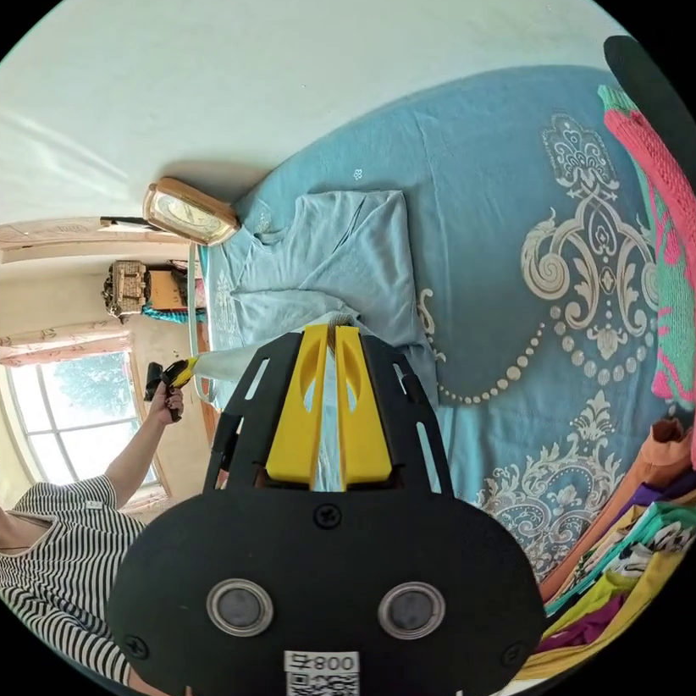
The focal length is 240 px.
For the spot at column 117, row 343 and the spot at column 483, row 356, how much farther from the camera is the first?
Roughly 236.1 centimeters
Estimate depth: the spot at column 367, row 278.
Roughly 57.6 centimeters
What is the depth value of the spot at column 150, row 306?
Roughly 259.2 centimeters
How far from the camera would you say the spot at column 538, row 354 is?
Roughly 36.7 centimeters
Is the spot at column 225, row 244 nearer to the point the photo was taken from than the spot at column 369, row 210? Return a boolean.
False
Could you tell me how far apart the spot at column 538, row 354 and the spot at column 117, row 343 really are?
Roughly 489.3 centimeters
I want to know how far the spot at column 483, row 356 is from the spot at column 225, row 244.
Roughly 135.2 centimeters
